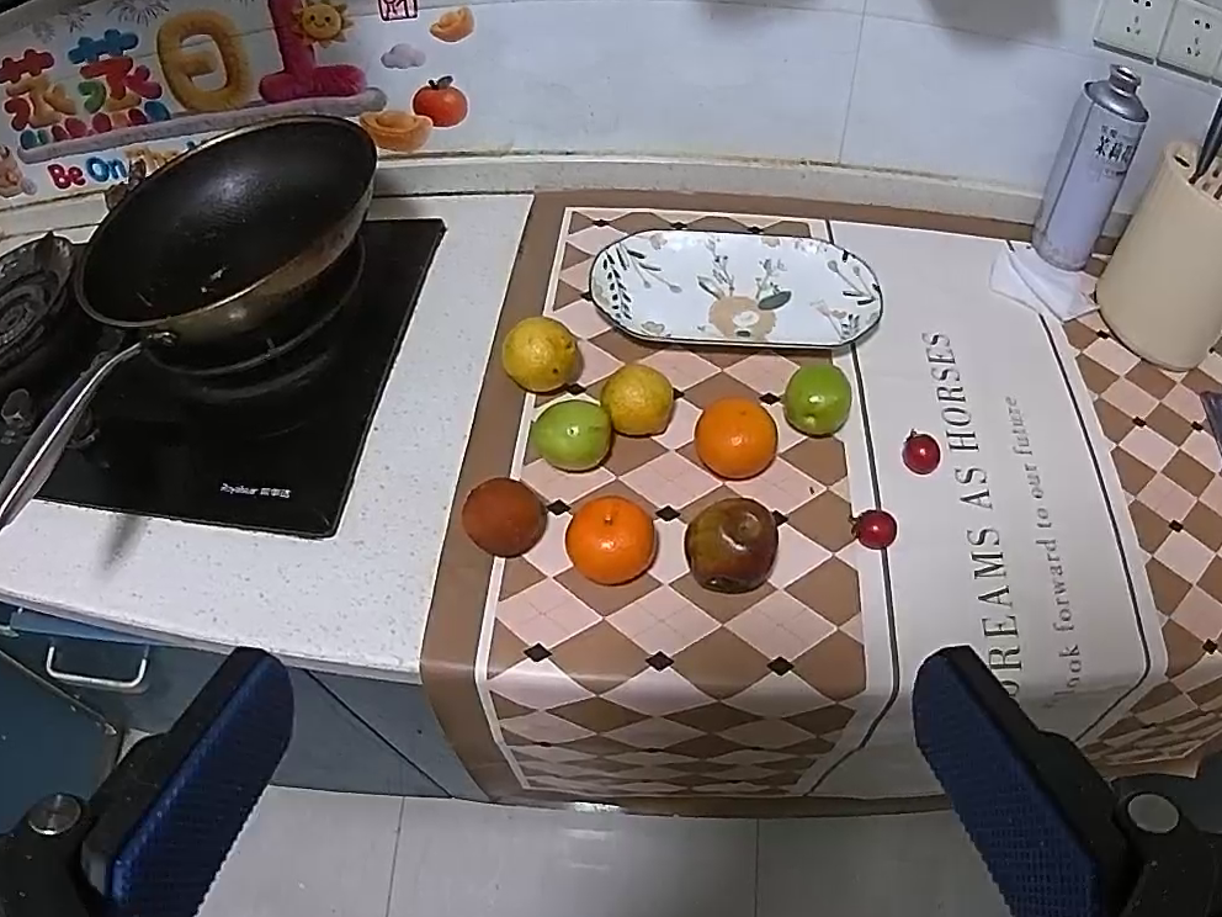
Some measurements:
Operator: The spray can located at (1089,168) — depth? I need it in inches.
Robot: The camera is 25.5 in from the spray can located at (1089,168).
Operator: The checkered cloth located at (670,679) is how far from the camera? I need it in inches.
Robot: 19.3 in, roughly.
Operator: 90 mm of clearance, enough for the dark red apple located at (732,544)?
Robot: Yes
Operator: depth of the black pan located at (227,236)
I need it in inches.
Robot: The black pan located at (227,236) sits about 27.9 in away.
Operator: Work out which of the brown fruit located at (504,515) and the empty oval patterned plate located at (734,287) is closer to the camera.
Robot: Closer: the brown fruit
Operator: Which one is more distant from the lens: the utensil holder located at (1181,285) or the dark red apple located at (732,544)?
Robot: Probably the utensil holder.
